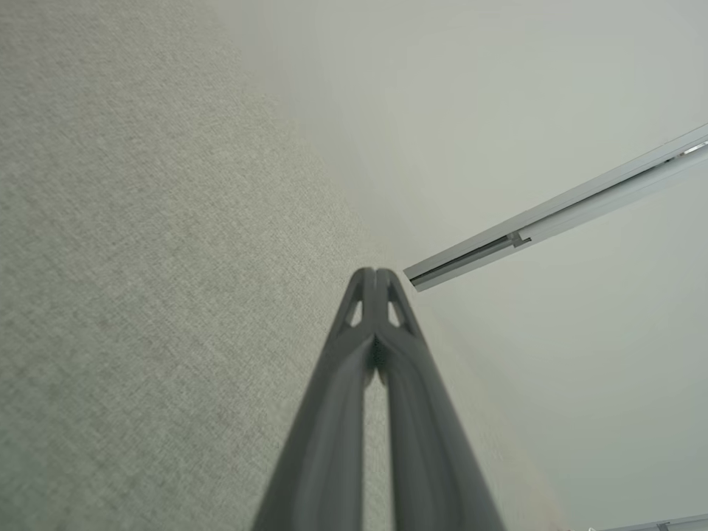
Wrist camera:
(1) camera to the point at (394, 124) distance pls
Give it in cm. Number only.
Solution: 64.3
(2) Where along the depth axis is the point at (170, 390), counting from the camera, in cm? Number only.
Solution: 16.2
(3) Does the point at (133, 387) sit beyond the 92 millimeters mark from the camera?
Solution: yes
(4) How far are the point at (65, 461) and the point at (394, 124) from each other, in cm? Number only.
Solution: 63.2
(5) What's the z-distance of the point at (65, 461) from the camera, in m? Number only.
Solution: 0.126
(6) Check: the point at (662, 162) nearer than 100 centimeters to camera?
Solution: yes
